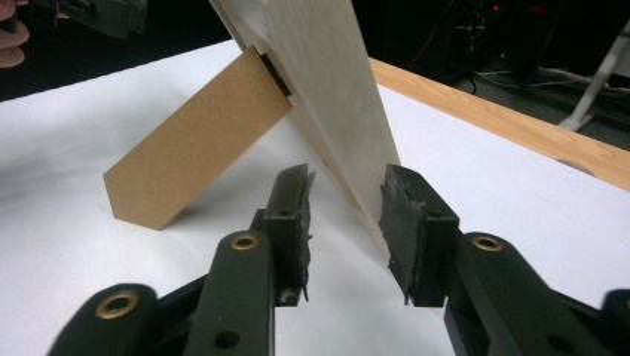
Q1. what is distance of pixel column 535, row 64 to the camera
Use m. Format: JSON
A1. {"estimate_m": 1.41}

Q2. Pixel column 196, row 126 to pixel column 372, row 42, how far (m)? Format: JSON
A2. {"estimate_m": 1.40}

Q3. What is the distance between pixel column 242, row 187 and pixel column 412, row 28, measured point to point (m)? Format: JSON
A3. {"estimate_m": 1.33}

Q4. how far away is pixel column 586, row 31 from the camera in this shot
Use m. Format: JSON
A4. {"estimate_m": 1.54}

